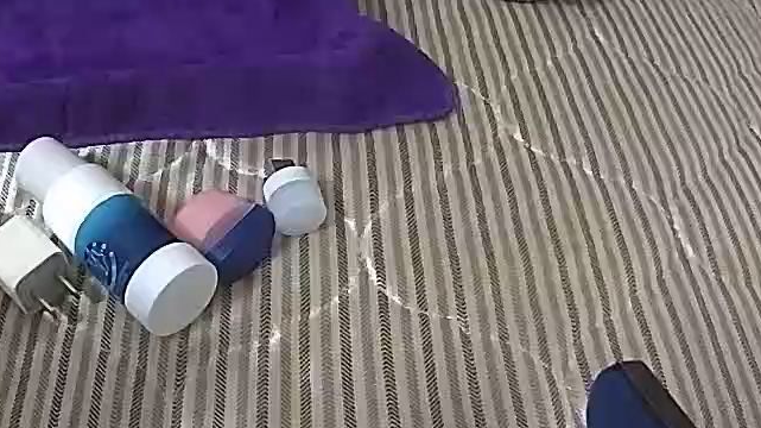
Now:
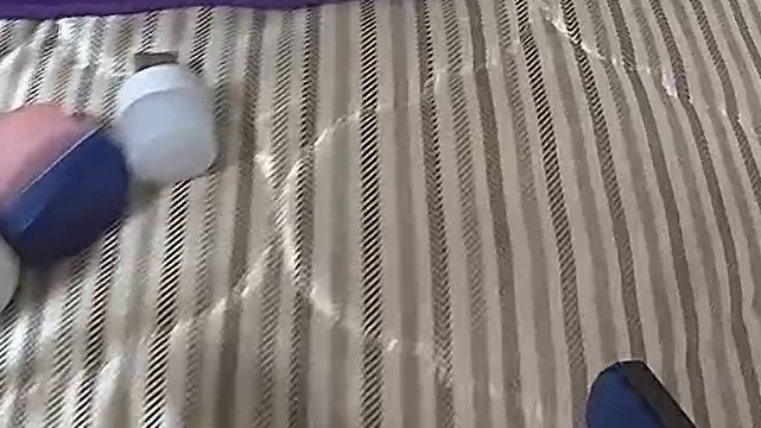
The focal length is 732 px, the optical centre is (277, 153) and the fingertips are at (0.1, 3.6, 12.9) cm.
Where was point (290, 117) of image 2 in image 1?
[363, 195]
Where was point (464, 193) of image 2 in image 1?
[468, 236]
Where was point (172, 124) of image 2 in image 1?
[301, 200]
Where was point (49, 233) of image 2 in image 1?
[236, 262]
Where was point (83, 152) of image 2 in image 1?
[251, 217]
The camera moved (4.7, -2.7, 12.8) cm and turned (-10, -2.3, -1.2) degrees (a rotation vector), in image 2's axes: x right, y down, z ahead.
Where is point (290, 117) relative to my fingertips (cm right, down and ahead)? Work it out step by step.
Match in image 1: (363, 195)
Lens distortion: small
Corrected for the turn = (363, 195) rotated by (10, 2.3, 1.2) degrees = (394, 69)
Shift in x = 394 - 290 = 104 px
Pixels from centre = 394 - 277 = 117 px
Depth = (focal length * move right - pixels from centre * move ahead) / shift = (732 * 4.7 - 117 * 12.8) / 104 = (3440.4 - 1497.6) / 104 = 1942.8 / 104 = 18.7 cm
Right of the camera = (x - centre x) * depth / focal length = (290 - 277) * 18.7 / 732 = 0.3 cm
Down from the camera = (y - centre y) * depth / focal length = (117 - 153) * 18.7 / 732 = -0.9 cm
From the fingertips = (right, down, depth) - fingertips = (0.3, -0.9, 18.7) - (0.1, 3.6, 12.9) = (0.2, -4.5, 5.8) cm
If I closed now, would that point be between the fingertips? no
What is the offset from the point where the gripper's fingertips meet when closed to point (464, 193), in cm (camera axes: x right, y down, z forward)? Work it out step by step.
Match in image 1: (468, 236)
Lens distortion: small
Corrected for the turn = (468, 236) rotated by (10, 2.3, 1.2) degrees = (498, 112)
Shift in y = 112 - 193 = -81 px
Pixels from centre = 112 - 153 = -41 px
Depth = (focal length * move down - pixels from centre * move ahead) / shift = (732 * (-2.7) - (-41) * 12.8) / (-81) = (-1976.4 - (-524.8)) / (-81) = -1451.6 / (-81) = 17.9 cm
Right of the camera = (x - centre x) * depth / focal length = (464 - 277) * 17.9 / 732 = 4.6 cm
Down from the camera = (y - centre y) * depth / focal length = (193 - 153) * 17.9 / 732 = 1.0 cm
From the fingertips = (right, down, depth) - fingertips = (4.6, 1.0, 17.9) - (0.1, 3.6, 12.9) = (4.5, -2.6, 5.0) cm
If I closed now, would that point be between the fingertips? no
